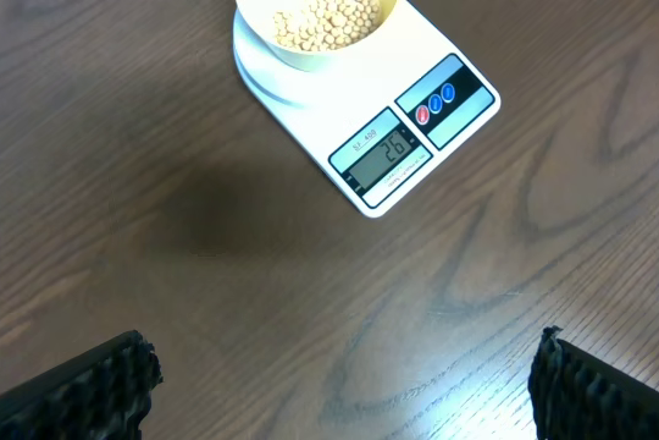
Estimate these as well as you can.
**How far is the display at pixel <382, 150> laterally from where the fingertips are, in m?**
About 0.029m right, I think.

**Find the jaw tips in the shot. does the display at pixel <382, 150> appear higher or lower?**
In the shot, the display at pixel <382, 150> appears higher than the jaw tips.

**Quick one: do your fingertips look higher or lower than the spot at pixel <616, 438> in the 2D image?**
The fingertips are higher in the 2D image.

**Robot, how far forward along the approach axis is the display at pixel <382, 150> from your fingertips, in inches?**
Roughly 9.4in.

